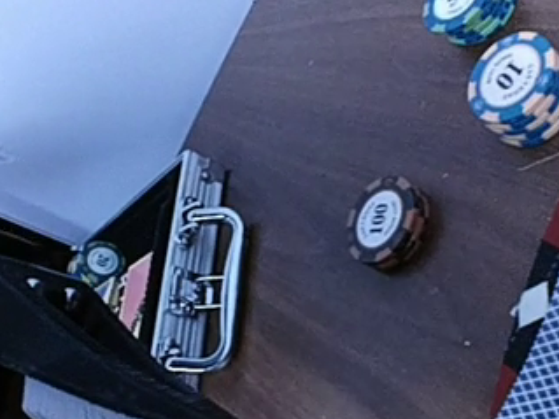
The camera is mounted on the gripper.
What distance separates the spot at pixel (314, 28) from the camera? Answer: 390 mm
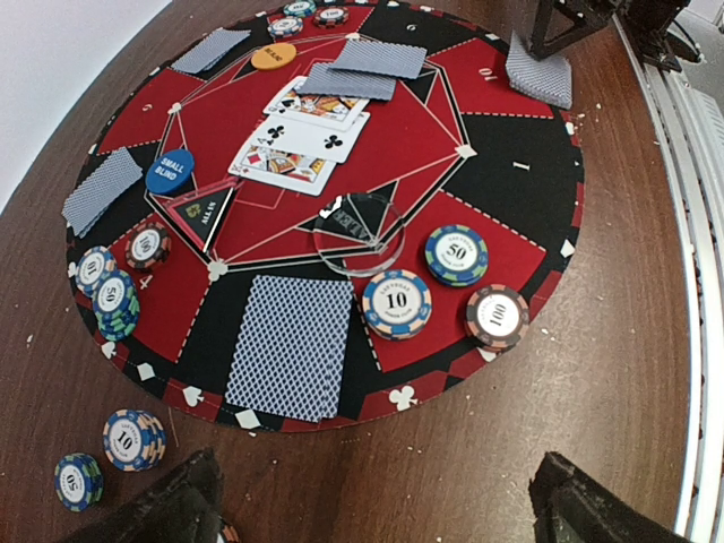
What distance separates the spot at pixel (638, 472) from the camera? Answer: 182 mm
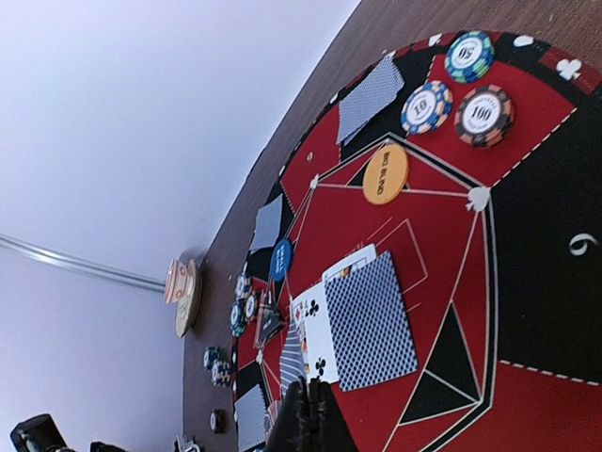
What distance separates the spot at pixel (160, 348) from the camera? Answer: 749 mm
